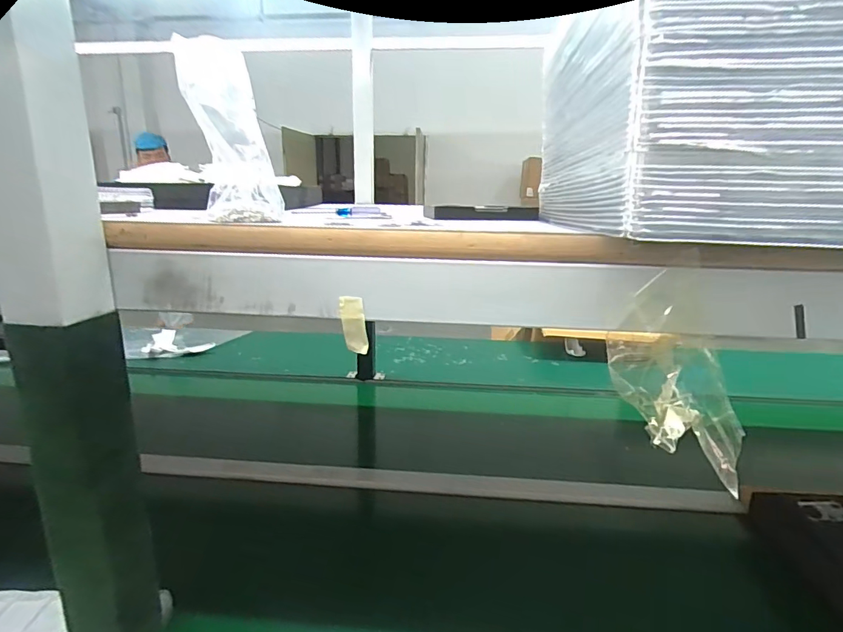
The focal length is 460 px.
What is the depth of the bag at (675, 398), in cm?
28.1
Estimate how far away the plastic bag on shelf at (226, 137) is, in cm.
35.4
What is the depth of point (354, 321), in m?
0.289
